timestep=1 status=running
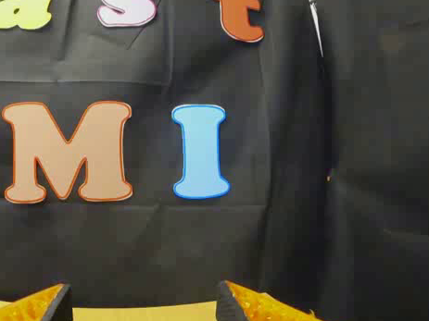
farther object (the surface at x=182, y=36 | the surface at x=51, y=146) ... the surface at x=182, y=36
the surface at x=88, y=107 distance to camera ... 30 inches
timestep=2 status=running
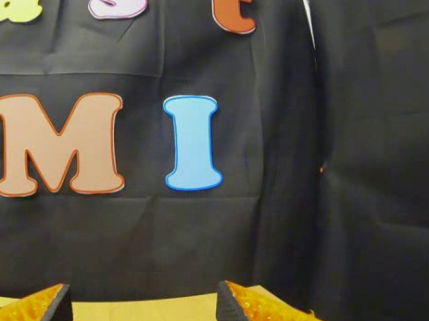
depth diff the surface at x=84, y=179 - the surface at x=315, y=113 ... -13 inches
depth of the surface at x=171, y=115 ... 32 inches
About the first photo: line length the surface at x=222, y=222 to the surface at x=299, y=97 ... 21 inches
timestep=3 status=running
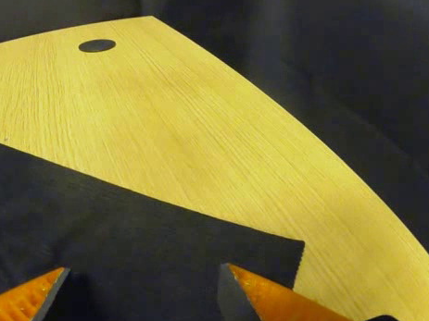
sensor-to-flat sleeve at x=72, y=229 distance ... 6 inches
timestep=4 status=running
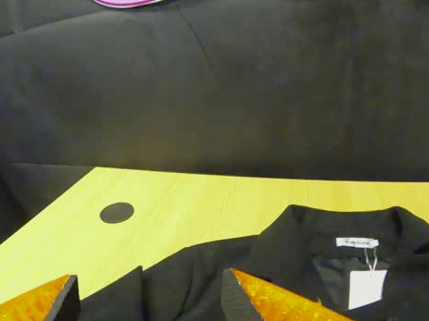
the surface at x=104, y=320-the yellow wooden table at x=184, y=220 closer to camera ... the surface at x=104, y=320
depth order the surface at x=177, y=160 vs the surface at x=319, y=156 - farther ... the surface at x=177, y=160
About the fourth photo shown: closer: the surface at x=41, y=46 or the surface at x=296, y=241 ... the surface at x=296, y=241
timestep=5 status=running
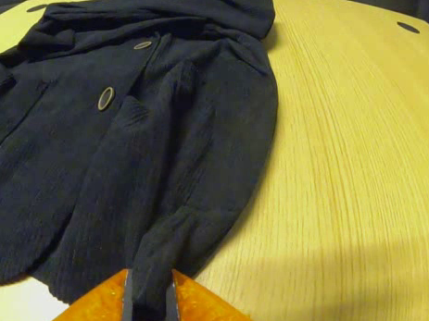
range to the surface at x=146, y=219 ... 6 inches
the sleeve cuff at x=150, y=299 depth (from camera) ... 5 inches
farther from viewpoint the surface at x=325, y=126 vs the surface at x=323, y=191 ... the surface at x=325, y=126
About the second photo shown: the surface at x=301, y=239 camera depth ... 38 inches
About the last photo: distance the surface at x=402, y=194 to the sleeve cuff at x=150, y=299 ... 7 inches
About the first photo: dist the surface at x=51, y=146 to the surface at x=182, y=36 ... 21 inches
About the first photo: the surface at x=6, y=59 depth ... 28 inches
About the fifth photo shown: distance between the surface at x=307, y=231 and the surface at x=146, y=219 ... 3 inches
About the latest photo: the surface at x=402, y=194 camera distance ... 7 inches
